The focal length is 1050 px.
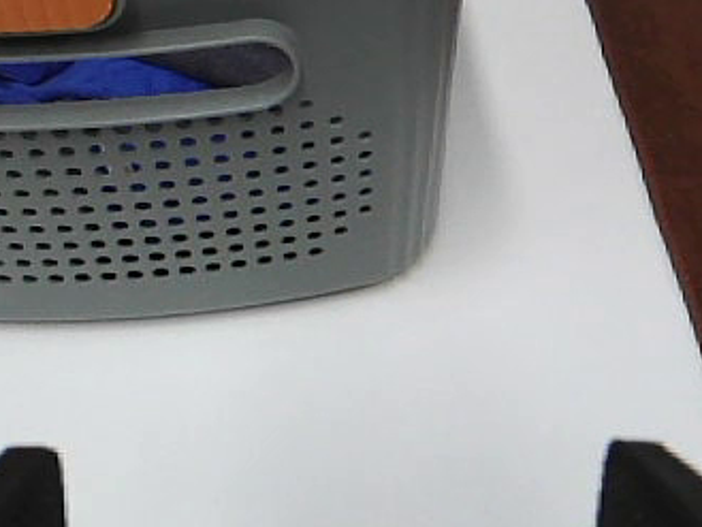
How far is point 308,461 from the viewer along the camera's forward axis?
1.319 ft

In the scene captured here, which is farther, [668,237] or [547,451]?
[668,237]

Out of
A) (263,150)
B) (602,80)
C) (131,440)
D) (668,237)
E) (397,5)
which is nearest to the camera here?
(397,5)

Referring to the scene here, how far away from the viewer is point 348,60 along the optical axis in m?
0.340

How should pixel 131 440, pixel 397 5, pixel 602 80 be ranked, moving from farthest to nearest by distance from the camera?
1. pixel 602 80
2. pixel 131 440
3. pixel 397 5

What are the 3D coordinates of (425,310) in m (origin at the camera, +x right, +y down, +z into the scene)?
(0.032, 0.020, 0.447)

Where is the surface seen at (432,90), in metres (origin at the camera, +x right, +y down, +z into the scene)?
(0.028, -0.061, 0.369)

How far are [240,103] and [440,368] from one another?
0.487 ft

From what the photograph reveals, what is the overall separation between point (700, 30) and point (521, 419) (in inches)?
10.31

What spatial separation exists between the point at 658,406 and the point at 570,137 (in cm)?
15.1

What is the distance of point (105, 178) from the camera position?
366 millimetres

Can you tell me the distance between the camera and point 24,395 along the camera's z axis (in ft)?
1.391

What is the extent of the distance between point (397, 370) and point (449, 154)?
0.414ft

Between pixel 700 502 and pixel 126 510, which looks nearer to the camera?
pixel 700 502

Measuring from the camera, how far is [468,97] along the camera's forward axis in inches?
20.90

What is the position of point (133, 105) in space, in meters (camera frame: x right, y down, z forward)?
(-0.071, -0.051, 0.340)

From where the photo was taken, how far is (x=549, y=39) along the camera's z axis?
55.8cm

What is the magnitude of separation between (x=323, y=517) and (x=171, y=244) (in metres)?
0.116

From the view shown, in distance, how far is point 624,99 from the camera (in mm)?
527

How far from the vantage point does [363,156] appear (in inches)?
15.01

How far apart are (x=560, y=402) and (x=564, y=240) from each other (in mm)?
85

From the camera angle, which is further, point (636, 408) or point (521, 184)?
point (521, 184)

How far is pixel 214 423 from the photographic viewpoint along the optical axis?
0.414m
